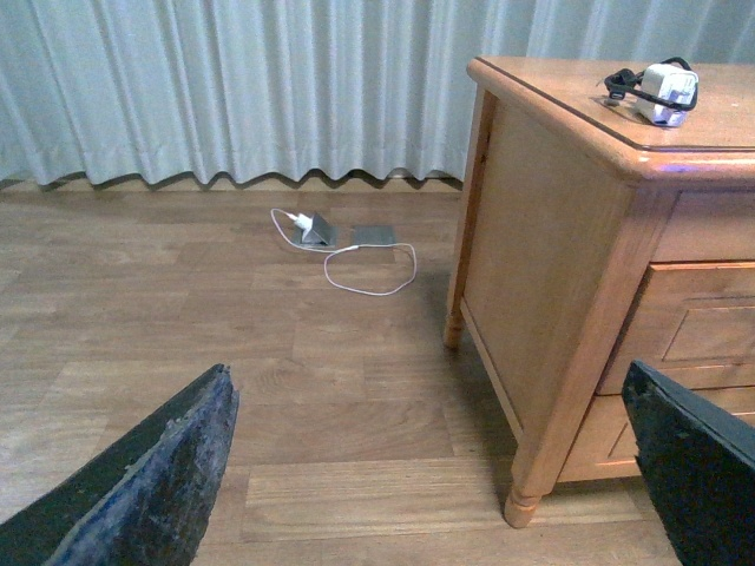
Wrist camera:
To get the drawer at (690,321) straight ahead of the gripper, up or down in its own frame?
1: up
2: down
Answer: 2
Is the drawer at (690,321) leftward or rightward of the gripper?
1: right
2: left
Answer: 1
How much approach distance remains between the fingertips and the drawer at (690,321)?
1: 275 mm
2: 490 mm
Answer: 1
